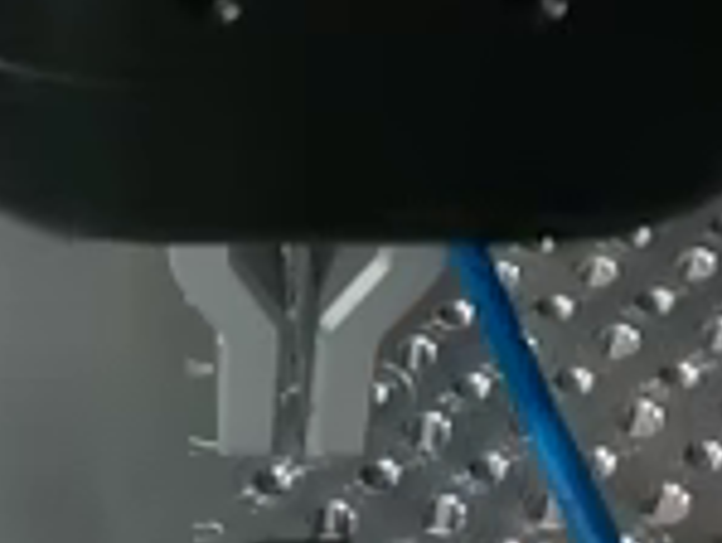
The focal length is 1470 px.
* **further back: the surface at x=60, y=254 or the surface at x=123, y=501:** The surface at x=60, y=254.
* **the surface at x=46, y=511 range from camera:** 0.27 m.
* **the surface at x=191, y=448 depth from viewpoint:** 0.28 m.
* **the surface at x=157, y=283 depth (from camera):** 0.31 m.
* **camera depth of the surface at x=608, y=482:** 0.28 m.
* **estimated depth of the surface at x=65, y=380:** 0.29 m.
